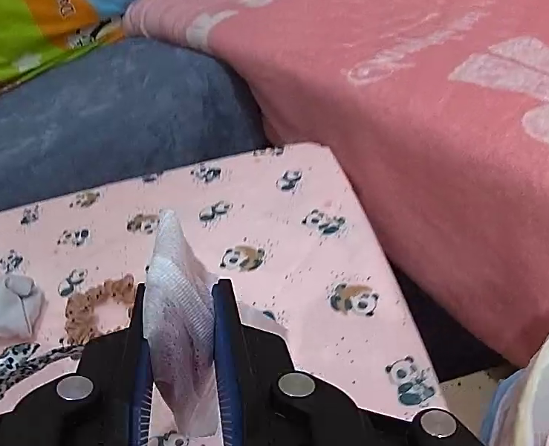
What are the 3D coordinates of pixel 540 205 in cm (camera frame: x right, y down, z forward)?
(22.4, -1.0, 33.9)

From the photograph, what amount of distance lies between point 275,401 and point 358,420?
0.050 ft

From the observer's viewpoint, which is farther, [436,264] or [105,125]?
[105,125]

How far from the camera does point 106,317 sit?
0.345 meters

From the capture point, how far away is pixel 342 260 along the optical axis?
356 millimetres

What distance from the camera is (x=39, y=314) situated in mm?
355

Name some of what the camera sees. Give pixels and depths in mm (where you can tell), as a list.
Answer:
- white mesh-textured tissue [178,322]
- crumpled pale paper ball [7,302]: 319 mm
- brown scrunchie [93,296]: 352 mm

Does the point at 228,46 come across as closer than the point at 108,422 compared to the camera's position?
No

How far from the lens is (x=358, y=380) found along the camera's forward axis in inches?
10.94

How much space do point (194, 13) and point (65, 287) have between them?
613 millimetres

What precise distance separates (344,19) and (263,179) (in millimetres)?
322

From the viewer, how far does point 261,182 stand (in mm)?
446

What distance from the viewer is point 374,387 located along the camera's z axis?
0.272 m

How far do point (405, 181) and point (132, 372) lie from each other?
432 mm

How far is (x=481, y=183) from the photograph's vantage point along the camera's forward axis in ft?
1.264

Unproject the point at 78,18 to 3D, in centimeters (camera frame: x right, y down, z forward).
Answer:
(-41.3, -44.6, 86.4)

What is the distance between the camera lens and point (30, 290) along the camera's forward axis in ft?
1.121
